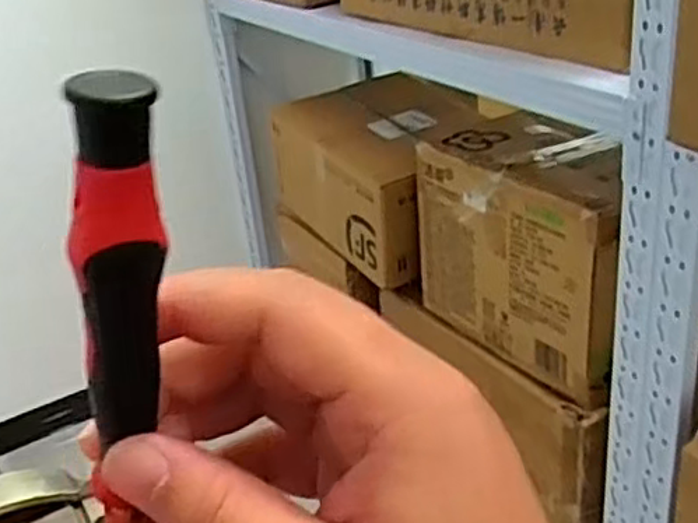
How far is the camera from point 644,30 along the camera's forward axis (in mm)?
861

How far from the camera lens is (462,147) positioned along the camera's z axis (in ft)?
4.20

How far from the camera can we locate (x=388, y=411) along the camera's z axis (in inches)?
6.84

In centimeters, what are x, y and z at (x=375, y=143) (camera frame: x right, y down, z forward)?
(4.6, -20.5, 148.2)

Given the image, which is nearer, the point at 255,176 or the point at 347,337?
the point at 347,337

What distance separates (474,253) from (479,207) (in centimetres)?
7.8

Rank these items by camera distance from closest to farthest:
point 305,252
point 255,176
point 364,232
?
point 364,232 → point 305,252 → point 255,176

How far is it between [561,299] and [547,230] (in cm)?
9.5

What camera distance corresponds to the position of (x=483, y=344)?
1.30 meters

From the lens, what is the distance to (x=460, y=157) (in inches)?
48.98

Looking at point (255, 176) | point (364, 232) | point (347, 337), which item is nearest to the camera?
point (347, 337)

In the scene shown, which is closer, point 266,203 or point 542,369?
point 542,369

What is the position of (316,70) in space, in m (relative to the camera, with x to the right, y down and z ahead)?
(-0.068, -0.405, 1.815)

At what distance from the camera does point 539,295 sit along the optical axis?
1158mm

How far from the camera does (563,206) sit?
107.0 centimetres

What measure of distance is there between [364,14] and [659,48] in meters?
0.60

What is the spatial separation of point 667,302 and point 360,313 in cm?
82.6

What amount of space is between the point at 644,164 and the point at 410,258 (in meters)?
0.56

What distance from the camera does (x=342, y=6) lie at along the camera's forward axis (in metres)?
1.39

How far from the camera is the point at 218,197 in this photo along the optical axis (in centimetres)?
190.6

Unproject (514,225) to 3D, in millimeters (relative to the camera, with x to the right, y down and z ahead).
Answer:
(223, -48, 1155)

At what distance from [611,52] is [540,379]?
46.6 cm
